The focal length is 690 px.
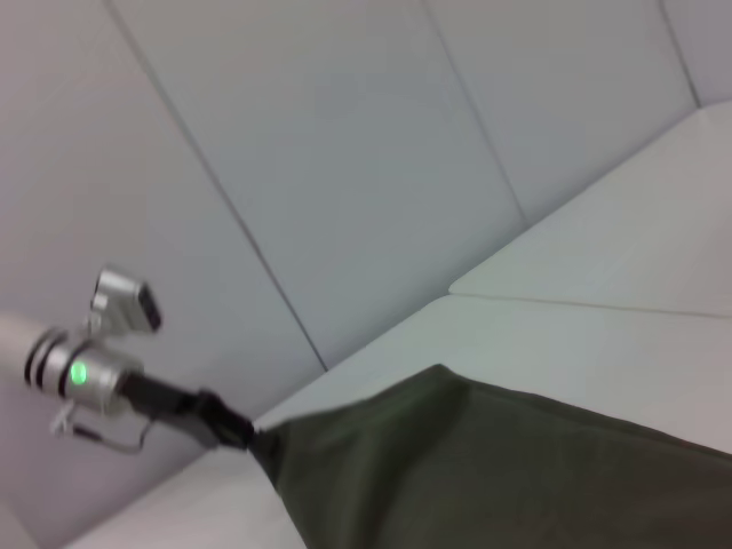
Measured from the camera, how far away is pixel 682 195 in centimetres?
86.8

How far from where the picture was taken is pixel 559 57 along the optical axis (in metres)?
1.084

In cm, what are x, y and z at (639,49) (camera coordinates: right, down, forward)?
(43.8, -37.2, 114.8)

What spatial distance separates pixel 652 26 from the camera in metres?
1.153

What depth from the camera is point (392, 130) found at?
0.973m

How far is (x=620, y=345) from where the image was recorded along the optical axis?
1.995ft

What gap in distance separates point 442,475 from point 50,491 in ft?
1.673

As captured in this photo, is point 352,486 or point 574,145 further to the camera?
point 574,145

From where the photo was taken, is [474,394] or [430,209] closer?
[474,394]

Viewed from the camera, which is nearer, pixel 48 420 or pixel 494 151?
pixel 48 420

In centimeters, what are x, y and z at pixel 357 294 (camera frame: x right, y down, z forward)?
(-2.1, 2.6, 96.4)

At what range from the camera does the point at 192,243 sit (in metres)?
0.867

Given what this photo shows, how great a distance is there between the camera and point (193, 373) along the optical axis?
2.869 feet

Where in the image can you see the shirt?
(515, 468)

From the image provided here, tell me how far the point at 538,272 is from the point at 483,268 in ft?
0.437

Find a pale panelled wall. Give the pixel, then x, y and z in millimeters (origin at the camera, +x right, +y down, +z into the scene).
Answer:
[342,170], at (-41, -144, 945)

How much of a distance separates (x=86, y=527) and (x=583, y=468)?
62.1 centimetres

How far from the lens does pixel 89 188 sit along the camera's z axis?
815 mm

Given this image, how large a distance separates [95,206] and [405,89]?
17.40 inches
